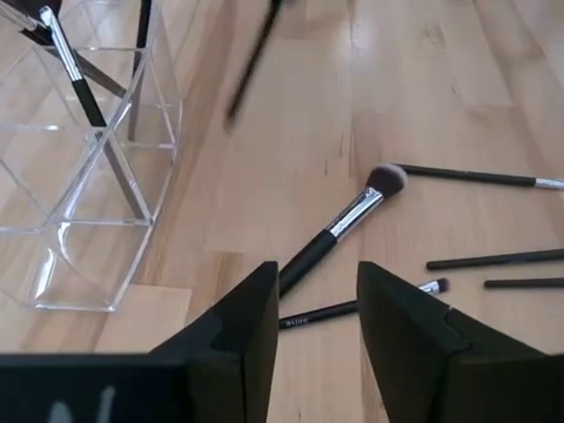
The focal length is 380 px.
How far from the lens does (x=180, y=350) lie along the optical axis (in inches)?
2.37

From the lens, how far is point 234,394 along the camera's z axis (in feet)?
0.181

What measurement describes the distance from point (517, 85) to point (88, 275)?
1.189 feet

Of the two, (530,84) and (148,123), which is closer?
(148,123)

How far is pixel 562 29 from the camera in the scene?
383 millimetres

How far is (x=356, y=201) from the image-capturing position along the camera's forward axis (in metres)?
0.236

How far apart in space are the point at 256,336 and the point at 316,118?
0.248m

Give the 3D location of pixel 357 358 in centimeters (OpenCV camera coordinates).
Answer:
(3.8, 7.3, 18.7)

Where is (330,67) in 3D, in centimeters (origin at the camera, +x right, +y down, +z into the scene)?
(4.3, -12.8, 33.8)

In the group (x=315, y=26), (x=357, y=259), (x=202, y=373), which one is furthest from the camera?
(x=315, y=26)

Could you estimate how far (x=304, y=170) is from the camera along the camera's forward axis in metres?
0.263

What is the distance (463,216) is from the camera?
24.0 centimetres

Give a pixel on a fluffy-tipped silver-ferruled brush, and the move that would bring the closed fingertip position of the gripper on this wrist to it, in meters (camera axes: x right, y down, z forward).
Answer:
(343, 223), offset (0.026, -0.013, 0.118)

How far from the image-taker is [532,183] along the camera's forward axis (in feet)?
0.832

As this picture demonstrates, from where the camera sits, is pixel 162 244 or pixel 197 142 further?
pixel 197 142

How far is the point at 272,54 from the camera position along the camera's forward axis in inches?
13.76

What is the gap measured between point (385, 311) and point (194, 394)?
0.052m

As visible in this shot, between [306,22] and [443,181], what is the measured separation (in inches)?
9.05
